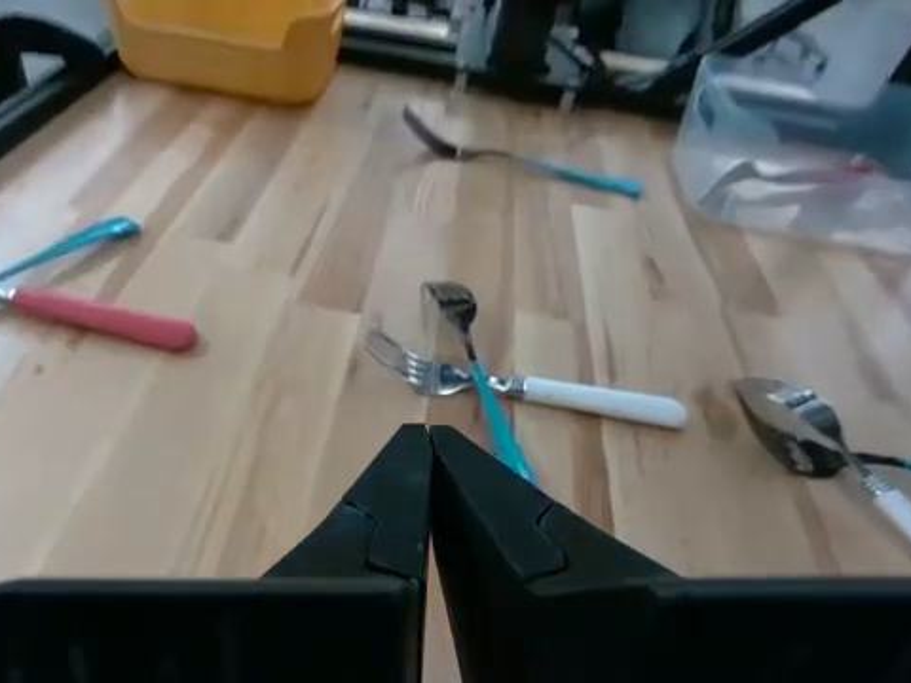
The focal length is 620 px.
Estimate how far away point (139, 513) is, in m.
0.250
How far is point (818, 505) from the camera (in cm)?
28.8
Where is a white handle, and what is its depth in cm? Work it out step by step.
Location: (661, 410)
Endpoints: (525, 388), (686, 415)
Apparent size = √((686 − 525)² + (415 − 388)²) = 163 px
True size ≈ 8.2 cm
Depth = focal length × true size ÷ apparent size = 620 × 8.2 ÷ 163 = 31.2 cm
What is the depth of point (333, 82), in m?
0.594
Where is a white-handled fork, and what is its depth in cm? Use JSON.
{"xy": [437, 378], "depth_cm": 32.0}
